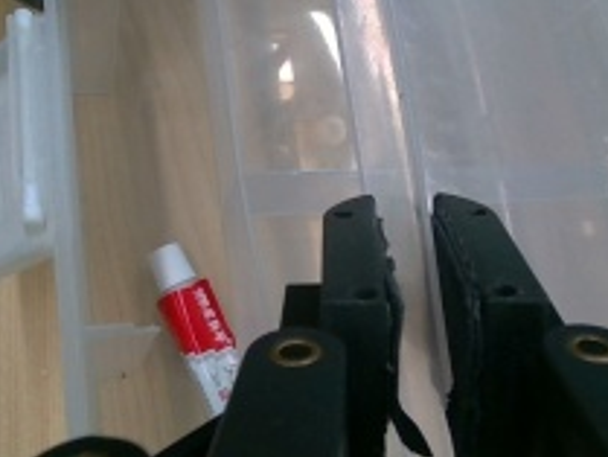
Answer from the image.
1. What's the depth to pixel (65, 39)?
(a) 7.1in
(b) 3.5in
(a) 7.1in
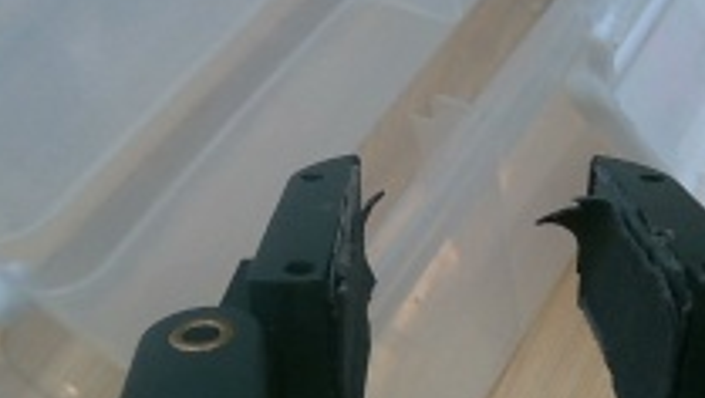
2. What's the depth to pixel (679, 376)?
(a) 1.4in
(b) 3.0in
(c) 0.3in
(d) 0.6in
(b) 3.0in
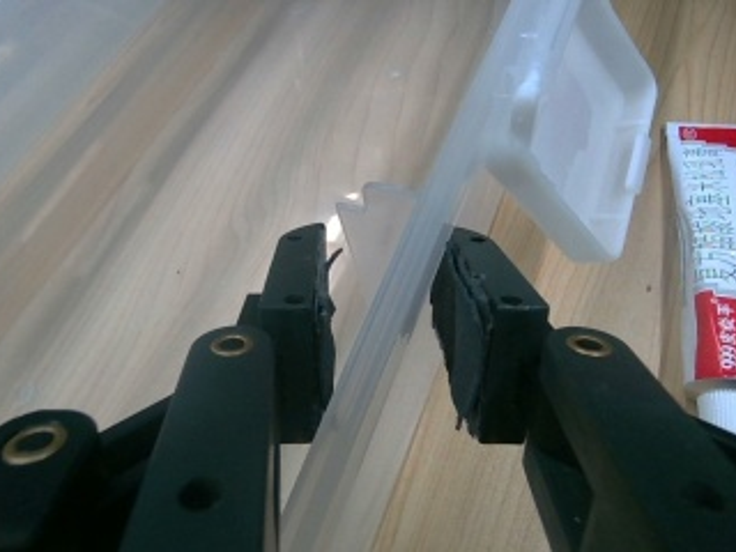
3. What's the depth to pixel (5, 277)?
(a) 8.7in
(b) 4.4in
(a) 8.7in
